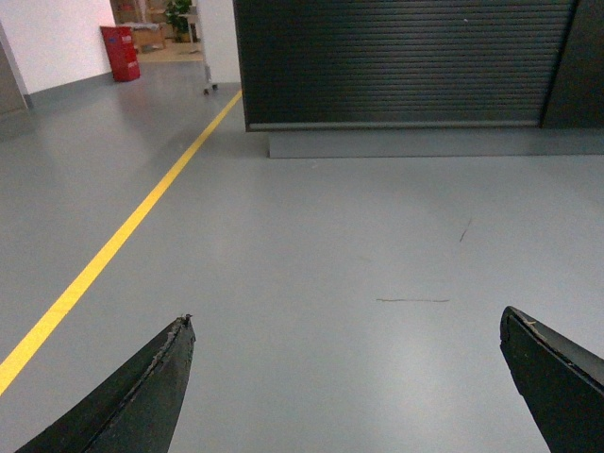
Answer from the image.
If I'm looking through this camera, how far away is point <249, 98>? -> ~1631 millimeters
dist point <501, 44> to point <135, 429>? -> ~1863 millimeters
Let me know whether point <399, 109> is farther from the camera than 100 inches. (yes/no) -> No
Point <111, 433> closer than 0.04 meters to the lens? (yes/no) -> No
